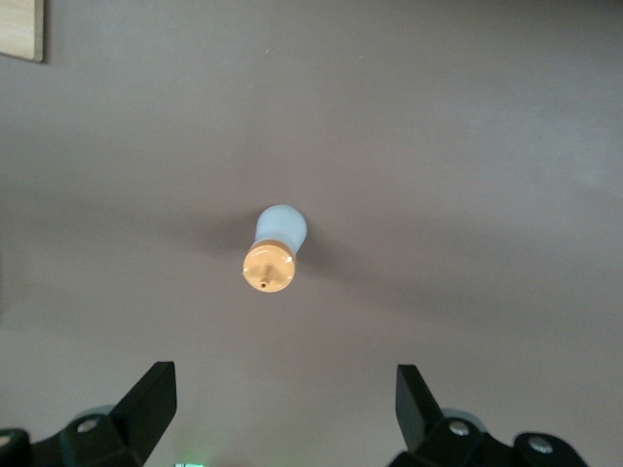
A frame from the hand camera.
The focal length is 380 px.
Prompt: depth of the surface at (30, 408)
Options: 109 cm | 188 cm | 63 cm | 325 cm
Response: 63 cm

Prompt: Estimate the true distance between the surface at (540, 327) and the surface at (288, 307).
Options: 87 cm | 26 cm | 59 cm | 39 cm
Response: 39 cm

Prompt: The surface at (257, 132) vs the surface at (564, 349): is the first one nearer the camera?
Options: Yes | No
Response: Yes

